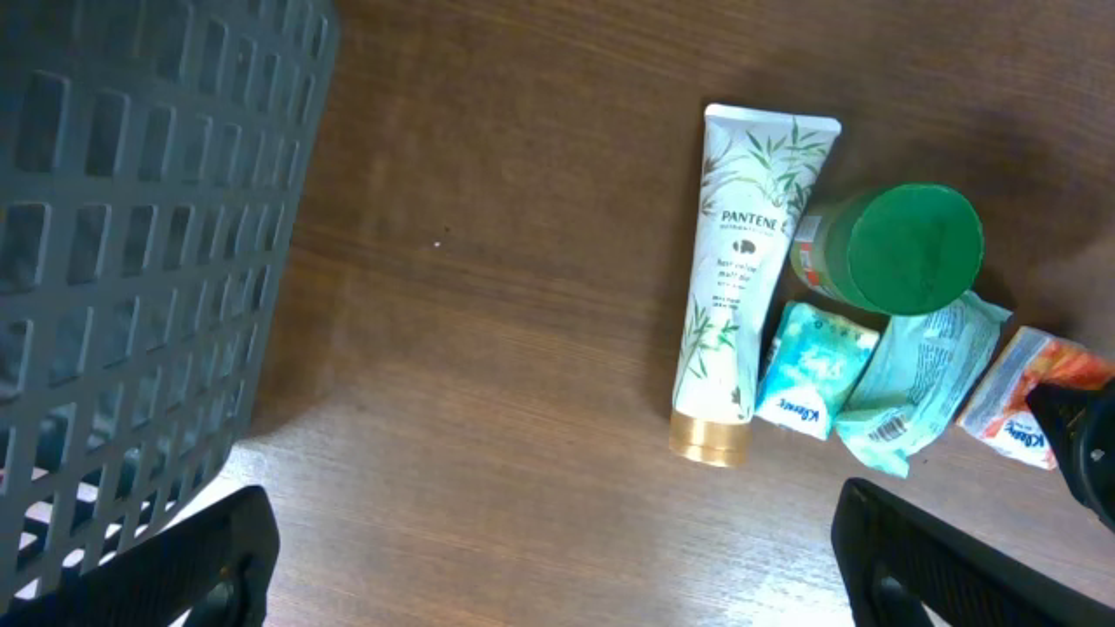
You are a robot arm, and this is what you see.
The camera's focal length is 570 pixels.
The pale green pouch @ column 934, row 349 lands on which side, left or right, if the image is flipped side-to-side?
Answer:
left
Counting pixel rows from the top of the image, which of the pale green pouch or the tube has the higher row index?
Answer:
the pale green pouch
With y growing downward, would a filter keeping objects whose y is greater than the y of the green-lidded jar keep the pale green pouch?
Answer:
yes
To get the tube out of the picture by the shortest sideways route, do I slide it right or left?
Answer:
right
